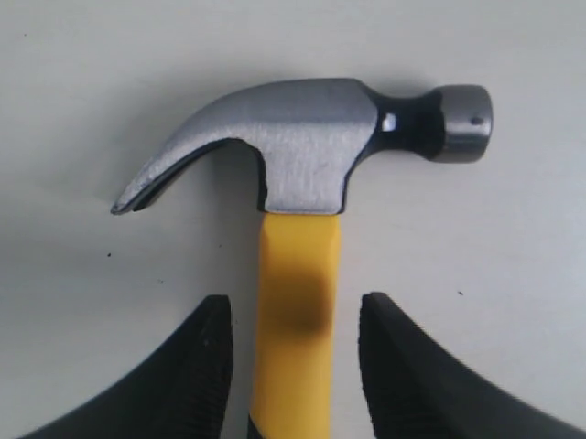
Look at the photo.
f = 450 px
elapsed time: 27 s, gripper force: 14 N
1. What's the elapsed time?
The elapsed time is 27 s.
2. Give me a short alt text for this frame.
Claw hammer between two dark gripper fingers
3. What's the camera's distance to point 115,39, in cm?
Close to 15.4 cm.
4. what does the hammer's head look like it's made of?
It looks like grey metal, probably steel, though it could be a painted imitation.
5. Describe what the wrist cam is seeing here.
A claw hammer lies on a plain light grey surface, with its claw pointing left and its striking face to the right. Its yellow grip runs down toward the bottom of the frame, between two dark, blurry gripper fingers.
